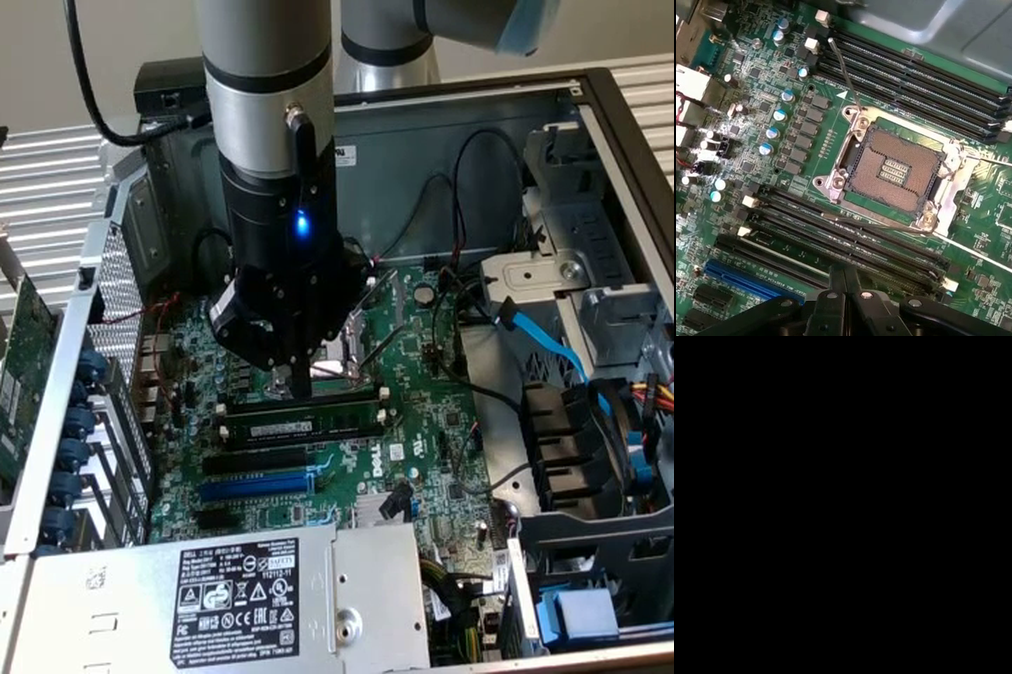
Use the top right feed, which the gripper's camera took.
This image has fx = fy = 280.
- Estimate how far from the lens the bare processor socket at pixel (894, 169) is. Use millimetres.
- 206 millimetres
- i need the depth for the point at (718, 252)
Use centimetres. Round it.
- 20 centimetres
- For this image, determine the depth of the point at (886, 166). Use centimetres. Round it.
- 21 centimetres
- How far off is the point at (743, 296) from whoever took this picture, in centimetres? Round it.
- 20 centimetres
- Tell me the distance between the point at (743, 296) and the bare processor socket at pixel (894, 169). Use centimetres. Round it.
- 15 centimetres
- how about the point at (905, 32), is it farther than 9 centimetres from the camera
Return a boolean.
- True
